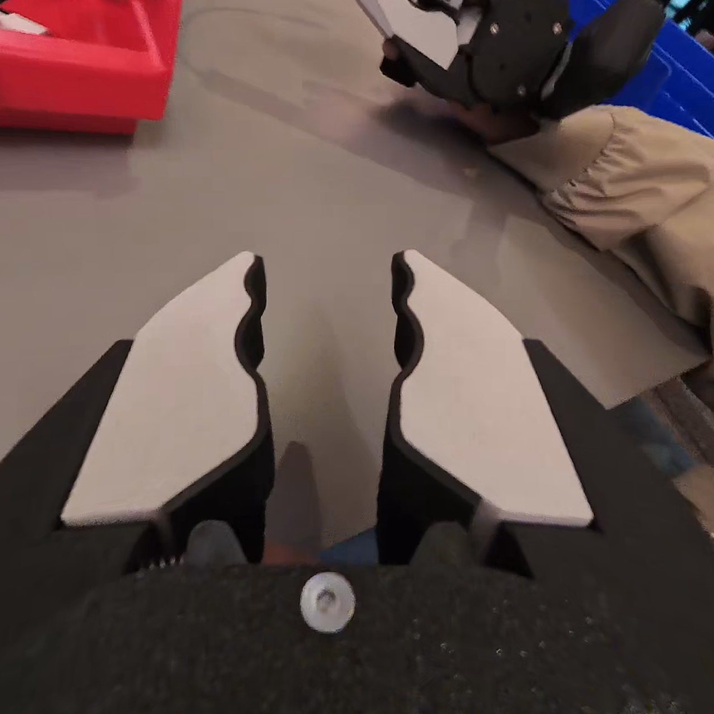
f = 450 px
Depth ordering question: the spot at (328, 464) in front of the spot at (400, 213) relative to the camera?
Yes
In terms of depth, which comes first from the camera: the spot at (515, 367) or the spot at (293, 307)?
The spot at (515, 367)
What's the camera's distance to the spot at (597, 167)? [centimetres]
32.3 cm
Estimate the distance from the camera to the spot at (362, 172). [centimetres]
27.9 cm
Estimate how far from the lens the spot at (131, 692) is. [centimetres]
4.7 cm
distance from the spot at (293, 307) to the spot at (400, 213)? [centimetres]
11.1 cm
